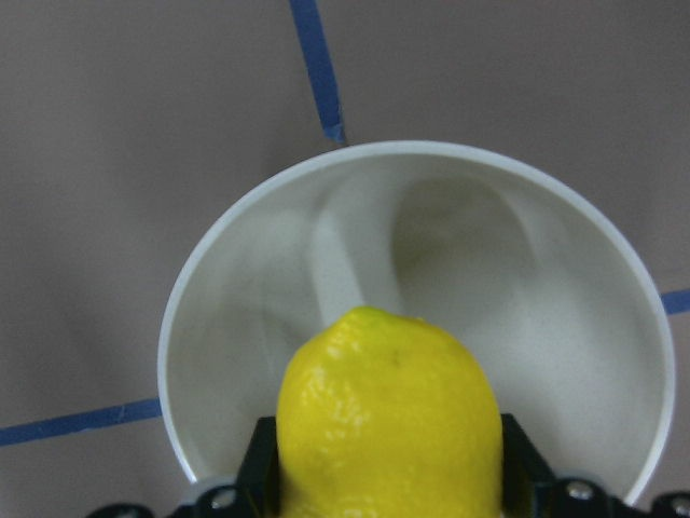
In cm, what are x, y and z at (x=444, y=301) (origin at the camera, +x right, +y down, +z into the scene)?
(4.1, 1.7, 21.0)

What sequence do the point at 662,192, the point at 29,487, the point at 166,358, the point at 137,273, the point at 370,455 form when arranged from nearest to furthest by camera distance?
the point at 370,455, the point at 166,358, the point at 662,192, the point at 137,273, the point at 29,487

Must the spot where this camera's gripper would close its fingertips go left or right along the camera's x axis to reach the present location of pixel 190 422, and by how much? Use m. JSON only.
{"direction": "left", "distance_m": 0.066}

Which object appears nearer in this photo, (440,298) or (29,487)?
(440,298)

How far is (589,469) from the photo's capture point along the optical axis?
0.202 meters

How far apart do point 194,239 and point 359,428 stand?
12.6 cm

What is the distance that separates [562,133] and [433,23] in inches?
2.50

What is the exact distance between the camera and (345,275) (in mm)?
206

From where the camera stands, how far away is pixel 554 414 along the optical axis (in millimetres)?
207

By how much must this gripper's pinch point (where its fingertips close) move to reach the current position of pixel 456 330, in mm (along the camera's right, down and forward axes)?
(35, -28, 52)

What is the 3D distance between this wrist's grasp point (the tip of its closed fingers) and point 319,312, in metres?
0.066

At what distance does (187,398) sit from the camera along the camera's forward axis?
0.173 m

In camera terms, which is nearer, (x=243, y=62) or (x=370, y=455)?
(x=370, y=455)

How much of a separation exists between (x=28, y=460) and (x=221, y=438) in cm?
15.3

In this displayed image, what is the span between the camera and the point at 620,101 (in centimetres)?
18.5

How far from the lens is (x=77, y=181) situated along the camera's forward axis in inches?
8.76

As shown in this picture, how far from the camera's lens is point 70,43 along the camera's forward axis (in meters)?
0.207

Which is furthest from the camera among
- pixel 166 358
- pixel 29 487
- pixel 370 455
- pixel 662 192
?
pixel 29 487

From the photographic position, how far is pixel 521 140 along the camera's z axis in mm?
192

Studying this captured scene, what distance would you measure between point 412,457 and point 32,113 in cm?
21.0

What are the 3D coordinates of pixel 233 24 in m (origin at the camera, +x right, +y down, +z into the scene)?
(-0.045, -0.093, 0.197)

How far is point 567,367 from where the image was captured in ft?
0.655

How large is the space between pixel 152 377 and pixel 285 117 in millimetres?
141

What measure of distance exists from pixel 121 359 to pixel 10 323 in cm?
5.9

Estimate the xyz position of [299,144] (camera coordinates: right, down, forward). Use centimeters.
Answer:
(-1.9, -4.8, 20.6)

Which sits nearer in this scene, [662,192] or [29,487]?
[662,192]

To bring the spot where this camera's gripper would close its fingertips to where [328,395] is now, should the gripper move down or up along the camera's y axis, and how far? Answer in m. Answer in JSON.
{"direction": "up", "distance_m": 0.020}
